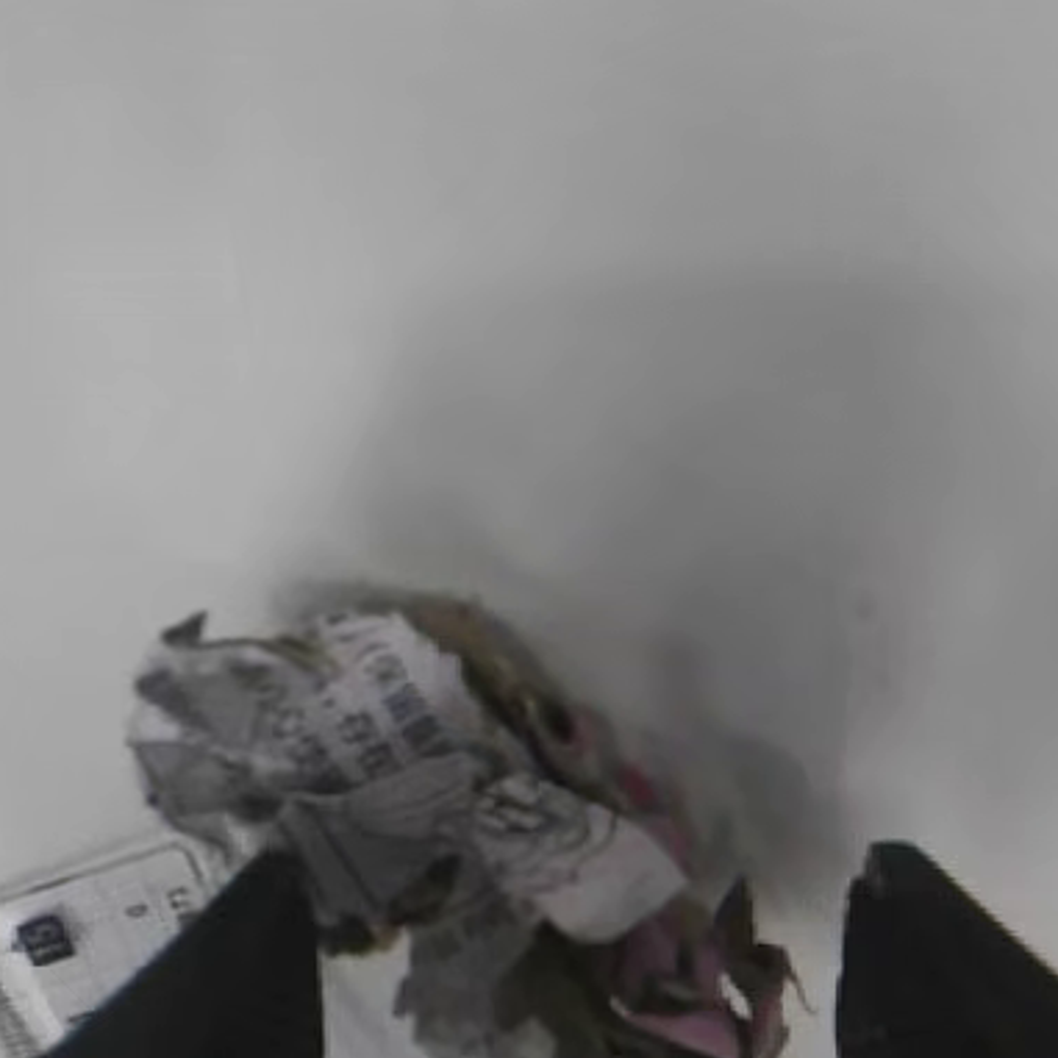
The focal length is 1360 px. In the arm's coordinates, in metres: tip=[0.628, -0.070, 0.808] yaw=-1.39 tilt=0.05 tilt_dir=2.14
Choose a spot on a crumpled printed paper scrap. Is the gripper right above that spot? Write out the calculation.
Crumpled printed paper scrap: at (456, 853)
Where the gripper would land: (572, 887)
Offset right in the image ≈ -0.010 m
Offset up in the image ≈ 0.002 m
Image right, in the arm's axes = (cos(yaw), sin(yaw)) = (cos(-1.39), sin(-1.39)) = (0.180, -0.984)
Image up, in the arm's axes = (-sin(yaw), cos(yaw)) = (0.984, 0.180)
Move = offset right × image right + offset up × image up = -0.010 × (0.180, -0.984) + 0.002 × (0.984, 0.180) = (0.000, 0.010) m
New position = tip + move = (0.628, -0.070) + (0.000, 0.010) = (0.628, -0.060) m
Length of the move = √(0.000² + 0.010²) = 0.010 m
Lined up (within 0.02 m)? 0.010 < 0.02, so yes
